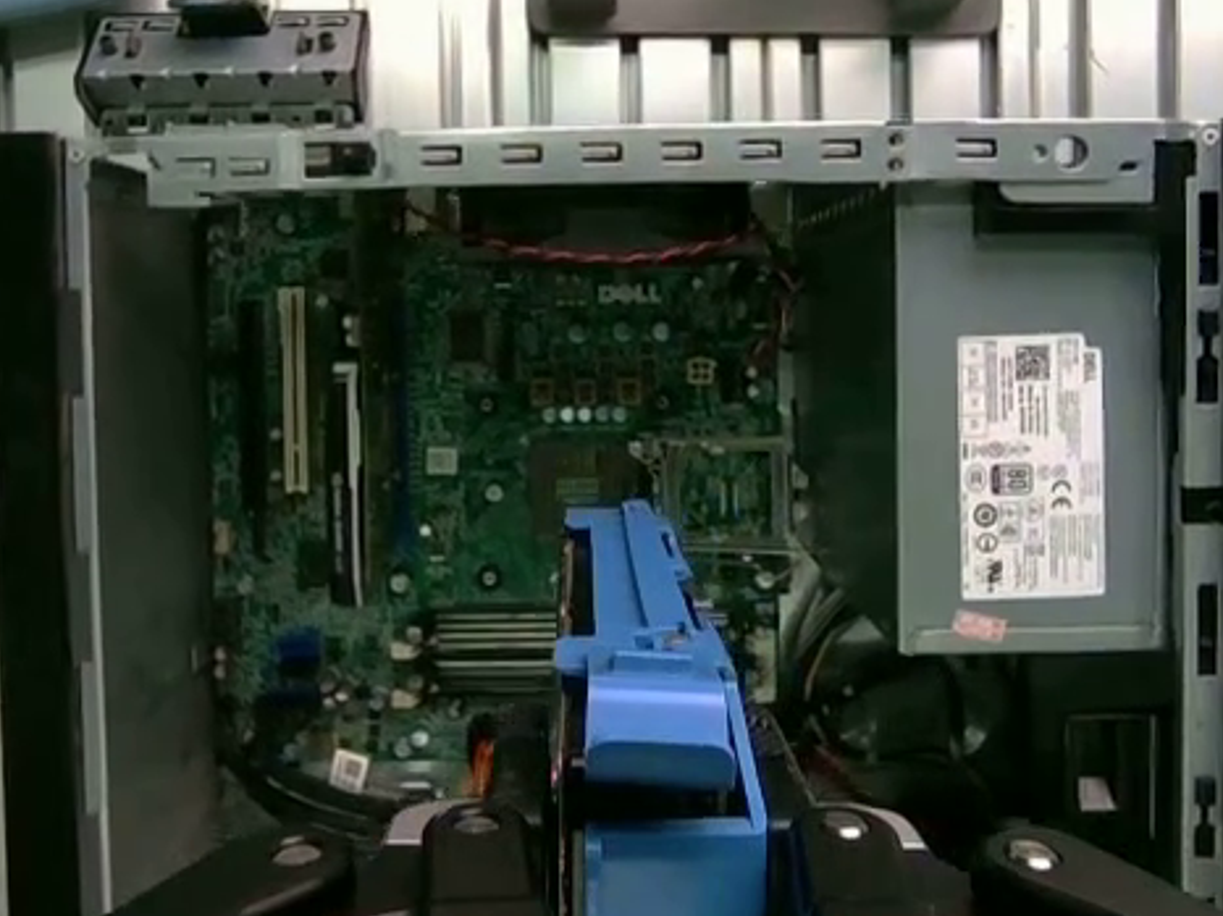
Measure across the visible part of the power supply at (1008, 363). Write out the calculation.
Physical size ≈ 12.8 cm
Edge pixels: (1004, 645), (1011, 207)
Size in the image = sqrt((1011 - 1004)^2 + (645 - 207)^2) = 438 px
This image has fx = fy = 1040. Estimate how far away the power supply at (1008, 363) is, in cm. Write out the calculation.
Depth = focal length * physical size / size in the image = 1040 * 12.8 / 438 = 30.4 cm
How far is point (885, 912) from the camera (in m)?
0.094
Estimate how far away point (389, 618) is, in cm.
44.8
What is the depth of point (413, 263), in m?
0.444
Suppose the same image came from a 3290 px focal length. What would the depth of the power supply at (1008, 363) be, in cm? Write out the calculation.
Depth = focal length * physical size / size in the image = 3290 * 12.8 / 438 = 96.1 cm
